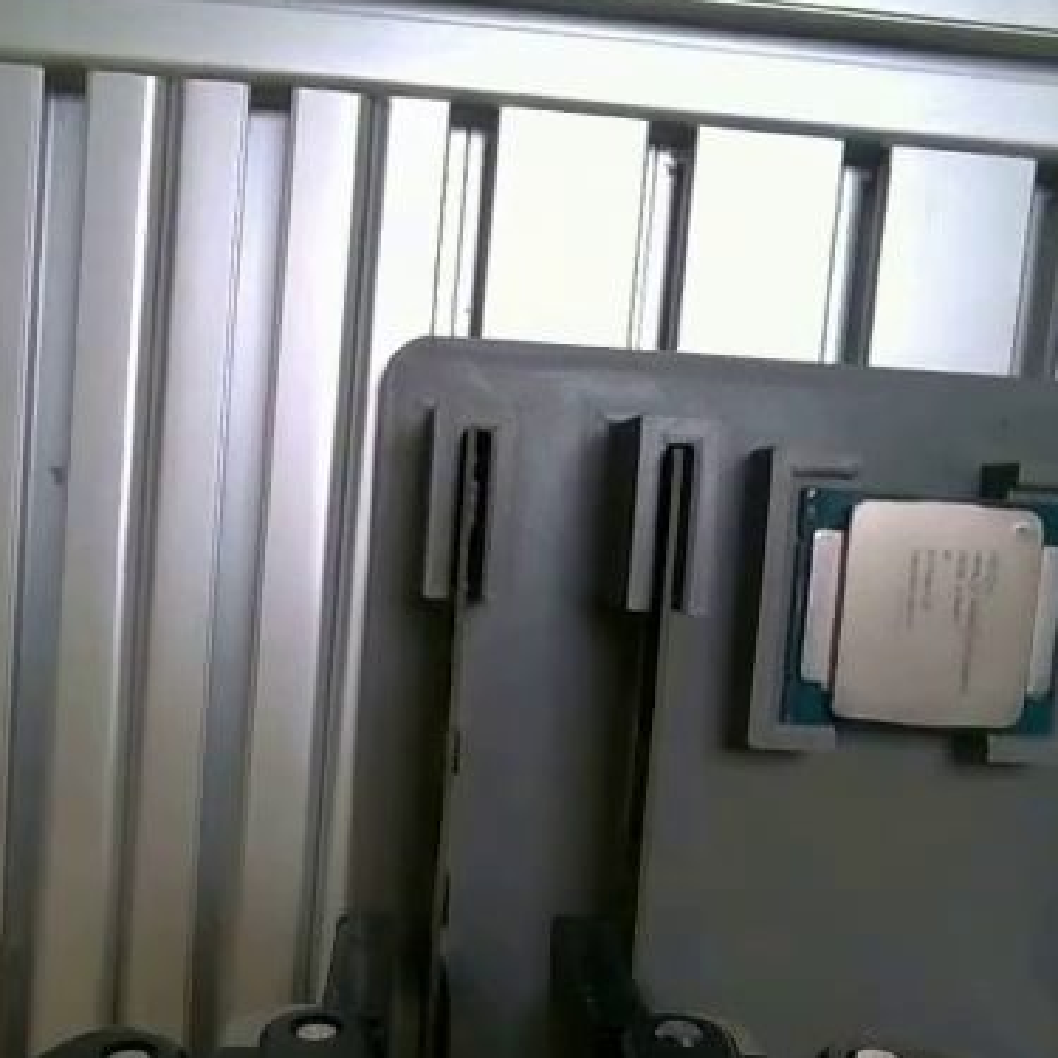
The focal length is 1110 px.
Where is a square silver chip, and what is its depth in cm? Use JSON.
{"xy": [943, 574], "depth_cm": 20.7}
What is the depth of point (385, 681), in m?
0.22
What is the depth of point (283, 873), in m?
0.23
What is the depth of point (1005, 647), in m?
0.21
